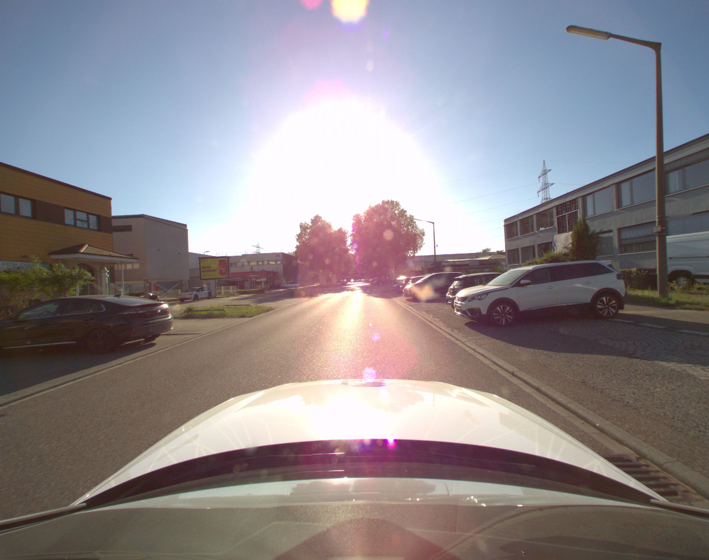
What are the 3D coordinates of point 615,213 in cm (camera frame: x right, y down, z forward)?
(1801, -453, 1865)

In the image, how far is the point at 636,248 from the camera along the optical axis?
17.8 m

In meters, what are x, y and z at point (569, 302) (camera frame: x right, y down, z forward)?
(5.88, 0.67, 7.43)

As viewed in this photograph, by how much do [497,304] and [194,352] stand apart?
7951 millimetres

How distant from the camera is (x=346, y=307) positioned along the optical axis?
48.1ft

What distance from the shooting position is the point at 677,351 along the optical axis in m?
4.44

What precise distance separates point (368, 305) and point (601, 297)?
10.3 m

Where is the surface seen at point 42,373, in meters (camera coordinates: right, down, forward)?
(-6.41, 1.91, 5.37)

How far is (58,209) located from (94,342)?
18.7 meters

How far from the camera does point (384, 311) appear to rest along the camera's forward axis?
12756 millimetres

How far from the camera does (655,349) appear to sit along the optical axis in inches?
183

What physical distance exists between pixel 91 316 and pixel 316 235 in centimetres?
6453

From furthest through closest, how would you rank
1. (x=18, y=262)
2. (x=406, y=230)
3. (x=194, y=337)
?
(x=406, y=230)
(x=18, y=262)
(x=194, y=337)

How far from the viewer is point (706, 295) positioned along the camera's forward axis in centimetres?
956

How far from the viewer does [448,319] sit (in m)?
9.26

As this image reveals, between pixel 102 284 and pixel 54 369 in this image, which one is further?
pixel 102 284

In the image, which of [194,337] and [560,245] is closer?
[194,337]

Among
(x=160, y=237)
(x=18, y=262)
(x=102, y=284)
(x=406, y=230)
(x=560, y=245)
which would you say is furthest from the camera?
(x=406, y=230)

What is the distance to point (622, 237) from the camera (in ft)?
60.3

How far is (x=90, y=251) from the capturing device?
18.8 metres

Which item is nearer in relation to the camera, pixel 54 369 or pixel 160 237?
pixel 54 369

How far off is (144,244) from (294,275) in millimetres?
46083

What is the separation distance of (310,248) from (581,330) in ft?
208
